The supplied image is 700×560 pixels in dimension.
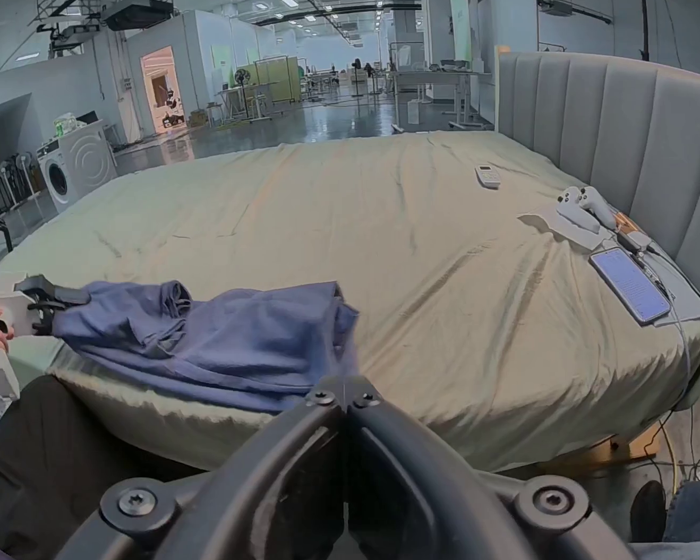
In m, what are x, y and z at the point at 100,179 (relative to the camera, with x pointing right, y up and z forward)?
(-2.435, 0.909, 2.145)

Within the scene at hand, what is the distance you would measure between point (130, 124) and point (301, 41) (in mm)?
4810

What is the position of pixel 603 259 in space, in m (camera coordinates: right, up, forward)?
(0.434, 0.023, 0.398)

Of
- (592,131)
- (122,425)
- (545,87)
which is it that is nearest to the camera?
(122,425)

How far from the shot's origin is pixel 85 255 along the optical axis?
0.570m

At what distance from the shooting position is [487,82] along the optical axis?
308.8 centimetres

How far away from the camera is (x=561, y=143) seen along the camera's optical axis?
0.677 meters

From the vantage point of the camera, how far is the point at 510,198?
59.8cm

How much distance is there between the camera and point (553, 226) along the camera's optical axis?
48.1cm

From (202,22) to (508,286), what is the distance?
8.109 meters

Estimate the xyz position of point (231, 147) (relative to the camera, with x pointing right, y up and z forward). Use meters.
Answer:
(-1.686, 1.847, 3.758)

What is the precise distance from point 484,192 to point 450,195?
0.084 meters

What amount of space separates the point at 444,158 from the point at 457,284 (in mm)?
585

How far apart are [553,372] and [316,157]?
909mm

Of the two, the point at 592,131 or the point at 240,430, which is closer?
the point at 240,430

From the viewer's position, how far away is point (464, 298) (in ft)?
1.261

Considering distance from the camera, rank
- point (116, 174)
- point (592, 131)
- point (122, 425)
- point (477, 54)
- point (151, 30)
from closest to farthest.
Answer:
point (122, 425)
point (592, 131)
point (116, 174)
point (477, 54)
point (151, 30)

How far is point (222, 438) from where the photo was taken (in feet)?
0.942

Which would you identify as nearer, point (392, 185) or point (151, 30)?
point (392, 185)

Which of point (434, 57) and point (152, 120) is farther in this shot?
point (152, 120)

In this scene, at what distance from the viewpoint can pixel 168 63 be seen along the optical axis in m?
5.096

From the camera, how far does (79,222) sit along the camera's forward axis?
30.81 inches

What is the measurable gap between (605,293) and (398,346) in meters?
0.328
